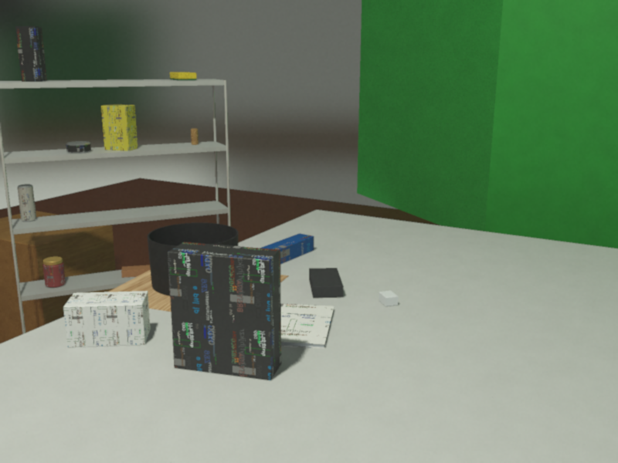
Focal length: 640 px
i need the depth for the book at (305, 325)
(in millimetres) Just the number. 1213
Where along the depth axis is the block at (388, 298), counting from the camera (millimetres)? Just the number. 1324
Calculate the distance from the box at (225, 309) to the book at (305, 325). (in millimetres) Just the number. 244
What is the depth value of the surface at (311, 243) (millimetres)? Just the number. 1696
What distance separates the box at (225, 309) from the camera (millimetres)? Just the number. 1010
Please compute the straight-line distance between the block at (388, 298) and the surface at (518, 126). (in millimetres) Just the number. 980
